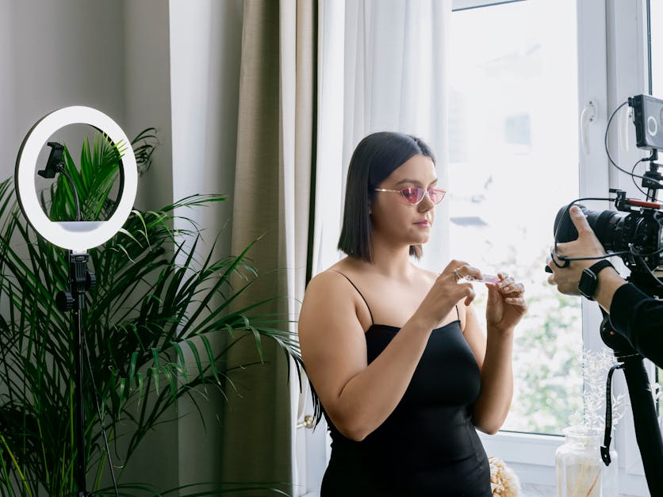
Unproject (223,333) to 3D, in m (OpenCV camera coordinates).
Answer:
(-0.33, 0.26, 2.02)

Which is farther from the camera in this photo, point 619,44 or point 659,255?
point 619,44

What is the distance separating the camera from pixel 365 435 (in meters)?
1.27

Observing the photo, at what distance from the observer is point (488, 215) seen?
2142 millimetres

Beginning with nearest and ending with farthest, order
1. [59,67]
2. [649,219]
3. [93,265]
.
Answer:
1. [649,219]
2. [93,265]
3. [59,67]

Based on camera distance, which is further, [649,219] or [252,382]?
[252,382]

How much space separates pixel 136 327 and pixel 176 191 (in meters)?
0.47

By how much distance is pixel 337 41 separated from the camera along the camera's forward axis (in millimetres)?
2012

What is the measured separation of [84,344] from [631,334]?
39.6 inches

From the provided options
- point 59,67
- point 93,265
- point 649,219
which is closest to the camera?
point 649,219

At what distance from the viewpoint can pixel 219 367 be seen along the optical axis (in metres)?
1.96

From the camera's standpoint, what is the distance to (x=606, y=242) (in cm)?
119

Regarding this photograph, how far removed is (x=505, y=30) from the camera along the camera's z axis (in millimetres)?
2131

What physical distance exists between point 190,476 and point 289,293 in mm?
608

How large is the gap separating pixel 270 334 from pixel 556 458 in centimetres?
76

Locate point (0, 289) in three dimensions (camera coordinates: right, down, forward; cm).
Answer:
(-82, 10, 168)

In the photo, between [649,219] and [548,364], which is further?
[548,364]

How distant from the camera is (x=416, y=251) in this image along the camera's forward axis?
63.4 inches

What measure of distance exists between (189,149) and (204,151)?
7 cm

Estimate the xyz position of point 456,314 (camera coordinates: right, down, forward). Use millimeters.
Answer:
(274, 145, 1469)

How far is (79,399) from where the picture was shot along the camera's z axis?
124 centimetres

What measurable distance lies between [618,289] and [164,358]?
1297 millimetres

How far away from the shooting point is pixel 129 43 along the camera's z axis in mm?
2089
